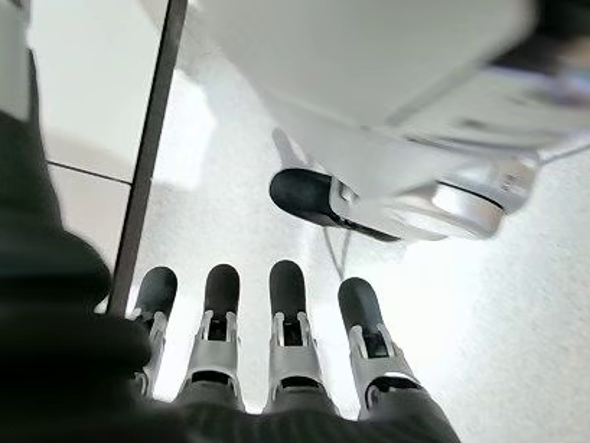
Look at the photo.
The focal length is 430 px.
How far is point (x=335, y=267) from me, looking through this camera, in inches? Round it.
23
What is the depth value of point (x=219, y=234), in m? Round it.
0.60
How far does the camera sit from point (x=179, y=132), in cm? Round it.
61
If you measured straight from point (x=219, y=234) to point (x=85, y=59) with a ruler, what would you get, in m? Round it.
0.28
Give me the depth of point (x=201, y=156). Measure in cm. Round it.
60
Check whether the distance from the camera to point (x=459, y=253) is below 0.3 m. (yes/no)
no
